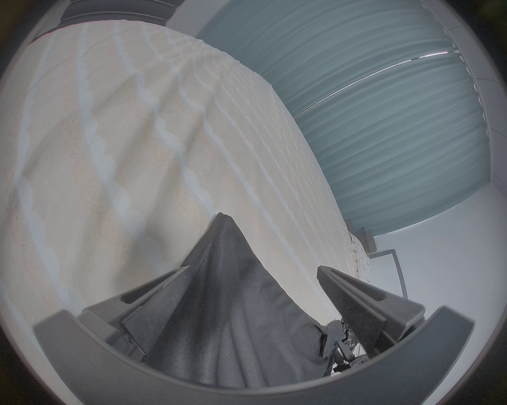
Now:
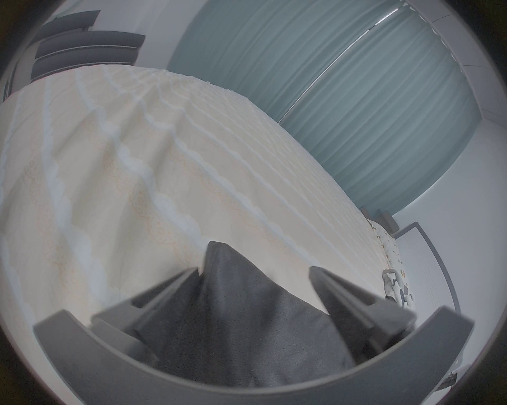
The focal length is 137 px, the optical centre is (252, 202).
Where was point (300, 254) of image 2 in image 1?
[280, 242]
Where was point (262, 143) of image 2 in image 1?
[274, 137]
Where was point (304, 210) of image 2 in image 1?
[293, 208]
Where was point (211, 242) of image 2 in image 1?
[219, 213]
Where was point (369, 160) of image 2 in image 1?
[368, 180]
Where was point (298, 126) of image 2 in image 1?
[312, 127]
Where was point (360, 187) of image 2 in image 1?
[352, 201]
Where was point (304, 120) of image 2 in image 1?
[319, 123]
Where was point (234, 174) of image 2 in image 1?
[245, 164]
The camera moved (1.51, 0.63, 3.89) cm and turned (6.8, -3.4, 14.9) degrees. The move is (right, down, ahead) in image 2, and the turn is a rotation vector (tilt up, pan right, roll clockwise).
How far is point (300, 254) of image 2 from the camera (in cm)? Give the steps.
Match in image 1: (280, 242)
Lens distortion: small
Corrected for the turn = (280, 242) rotated by (-6.8, 3.4, -14.9) degrees = (302, 251)
Disparity in y = 251 - 254 = -3 px, too small to triangulate
Depth: about 18.1 cm
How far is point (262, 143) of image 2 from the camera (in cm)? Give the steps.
Match in image 1: (274, 137)
Lens distortion: small
Corrected for the turn = (274, 137) rotated by (-6.8, 3.4, -14.9) degrees = (266, 151)
Disparity in y = 151 - 143 = 8 px, too small to triangulate
Depth: about 37.8 cm
